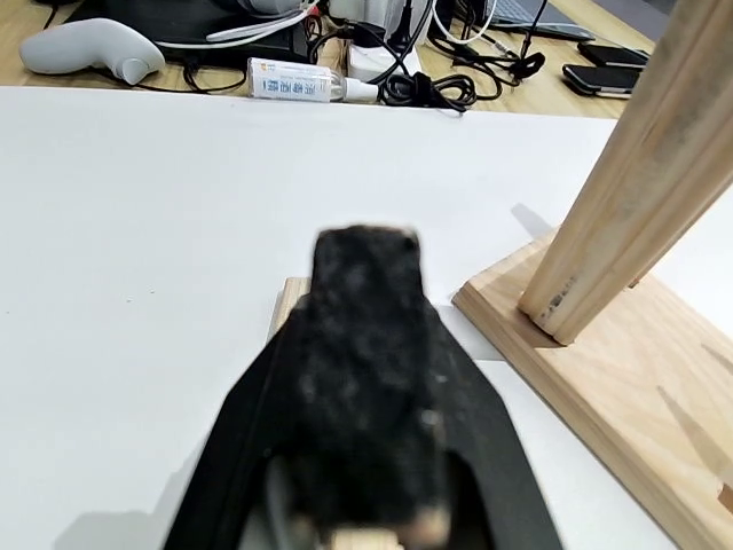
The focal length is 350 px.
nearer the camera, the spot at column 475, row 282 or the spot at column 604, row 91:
The spot at column 475, row 282
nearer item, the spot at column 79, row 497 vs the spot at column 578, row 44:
The spot at column 79, row 497
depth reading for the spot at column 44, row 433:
6.5in
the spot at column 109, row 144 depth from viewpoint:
11.2in
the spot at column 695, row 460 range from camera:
7.3in
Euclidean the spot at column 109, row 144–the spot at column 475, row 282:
12.2in
